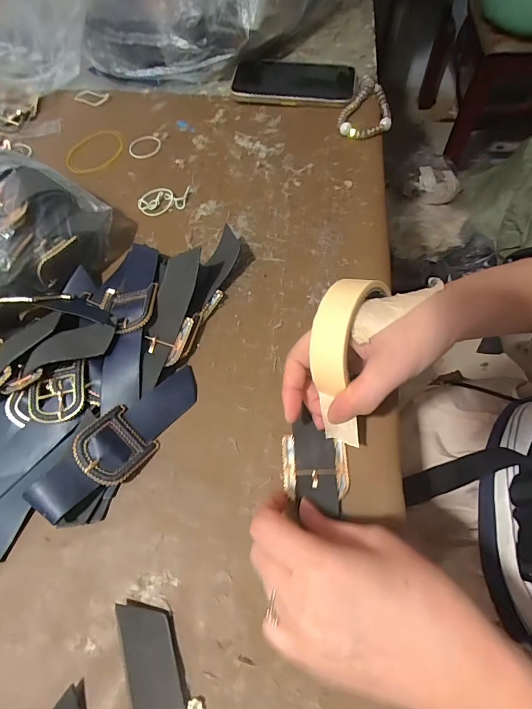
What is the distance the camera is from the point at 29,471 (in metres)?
0.289

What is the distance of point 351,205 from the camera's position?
16.17 inches

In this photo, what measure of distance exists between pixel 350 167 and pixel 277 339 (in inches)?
9.41

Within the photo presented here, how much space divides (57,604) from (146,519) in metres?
0.077

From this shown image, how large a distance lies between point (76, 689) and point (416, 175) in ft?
4.281

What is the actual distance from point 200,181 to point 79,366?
0.836ft

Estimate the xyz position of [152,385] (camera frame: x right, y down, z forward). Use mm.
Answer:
(-94, 25, 316)

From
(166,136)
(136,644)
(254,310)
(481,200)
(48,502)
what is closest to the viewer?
(136,644)

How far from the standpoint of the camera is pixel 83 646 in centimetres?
24.9

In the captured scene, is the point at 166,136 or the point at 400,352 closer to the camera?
the point at 400,352

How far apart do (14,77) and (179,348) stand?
46.8cm

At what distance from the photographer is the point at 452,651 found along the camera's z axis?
0.580 feet

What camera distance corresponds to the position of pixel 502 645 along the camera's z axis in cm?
17.8

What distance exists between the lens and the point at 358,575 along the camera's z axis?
0.635 feet

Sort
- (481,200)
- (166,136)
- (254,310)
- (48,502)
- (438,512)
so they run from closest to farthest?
(48,502) < (254,310) < (438,512) < (166,136) < (481,200)

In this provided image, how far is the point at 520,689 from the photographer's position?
16.8 cm

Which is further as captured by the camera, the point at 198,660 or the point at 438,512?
the point at 438,512

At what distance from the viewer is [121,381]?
0.314 metres

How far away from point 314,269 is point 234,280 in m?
0.080

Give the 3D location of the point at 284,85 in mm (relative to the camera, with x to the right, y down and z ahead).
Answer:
(27, -390, 556)

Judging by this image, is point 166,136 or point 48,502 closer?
point 48,502

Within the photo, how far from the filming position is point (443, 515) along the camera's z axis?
401mm

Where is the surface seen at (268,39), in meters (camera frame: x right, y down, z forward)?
(0.004, -0.415, 0.506)
